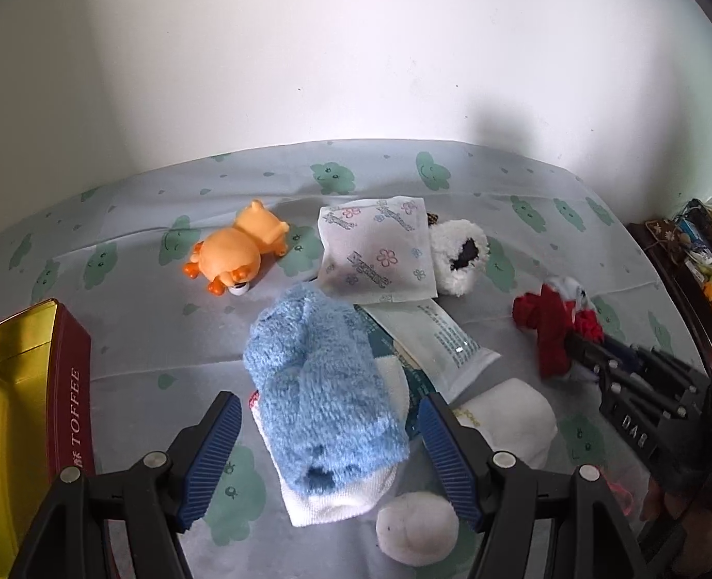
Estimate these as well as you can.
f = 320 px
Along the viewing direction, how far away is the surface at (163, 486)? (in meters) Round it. Around 0.06 meters.
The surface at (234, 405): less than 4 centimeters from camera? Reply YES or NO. NO
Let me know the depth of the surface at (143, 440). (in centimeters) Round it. The depth is 16 centimeters.
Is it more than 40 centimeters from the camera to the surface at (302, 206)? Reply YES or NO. NO
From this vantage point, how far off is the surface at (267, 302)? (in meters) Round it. Roughly 0.24 meters from the viewpoint.
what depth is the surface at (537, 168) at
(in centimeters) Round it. Roughly 43 centimeters from the viewpoint.
